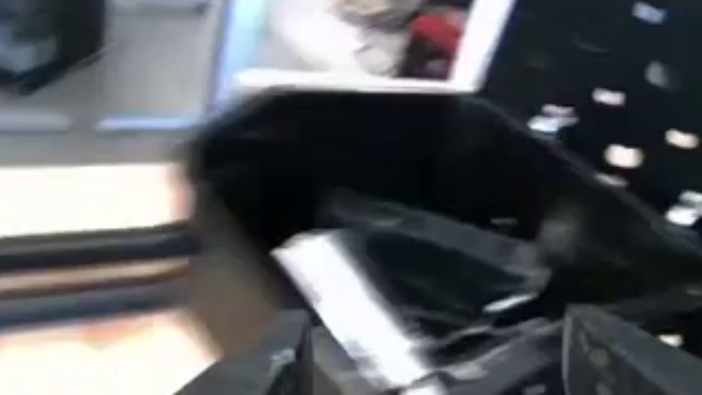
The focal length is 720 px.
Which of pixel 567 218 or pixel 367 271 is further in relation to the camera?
pixel 567 218

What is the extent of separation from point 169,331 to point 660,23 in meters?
0.364

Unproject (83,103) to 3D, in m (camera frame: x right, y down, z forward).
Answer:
(-0.811, -0.284, 2.209)

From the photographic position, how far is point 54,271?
47.3 centimetres

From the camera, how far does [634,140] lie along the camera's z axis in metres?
0.206

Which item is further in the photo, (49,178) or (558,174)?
(49,178)

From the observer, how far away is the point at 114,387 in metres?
0.417

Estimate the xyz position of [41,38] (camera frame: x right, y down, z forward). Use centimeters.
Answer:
(-91.2, -46.6, 215.2)

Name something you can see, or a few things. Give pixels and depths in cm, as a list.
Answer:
- black cup [432,262]: 19.3 cm

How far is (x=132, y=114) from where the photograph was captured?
2223 mm

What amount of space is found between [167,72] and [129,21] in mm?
464

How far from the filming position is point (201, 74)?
2627mm

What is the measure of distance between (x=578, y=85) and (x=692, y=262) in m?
0.067

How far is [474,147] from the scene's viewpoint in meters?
0.228

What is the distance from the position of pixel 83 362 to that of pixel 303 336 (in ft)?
1.223

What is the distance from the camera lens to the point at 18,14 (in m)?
2.115

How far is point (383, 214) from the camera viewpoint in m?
0.200

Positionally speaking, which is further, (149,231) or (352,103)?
(149,231)
